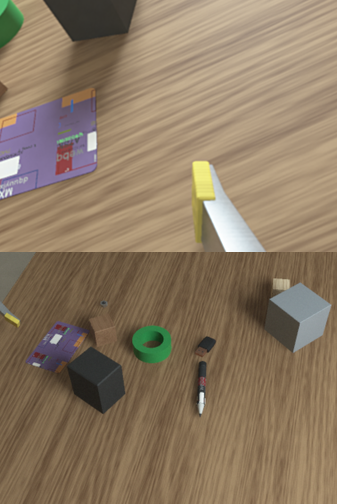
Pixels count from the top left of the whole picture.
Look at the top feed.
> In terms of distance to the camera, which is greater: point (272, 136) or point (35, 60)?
Point (35, 60).
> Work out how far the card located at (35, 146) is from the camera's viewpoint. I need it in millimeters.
188mm.
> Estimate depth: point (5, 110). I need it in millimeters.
214mm.
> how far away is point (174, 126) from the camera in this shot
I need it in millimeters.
169mm.
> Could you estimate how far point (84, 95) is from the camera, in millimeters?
198mm.
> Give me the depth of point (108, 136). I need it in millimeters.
178mm.
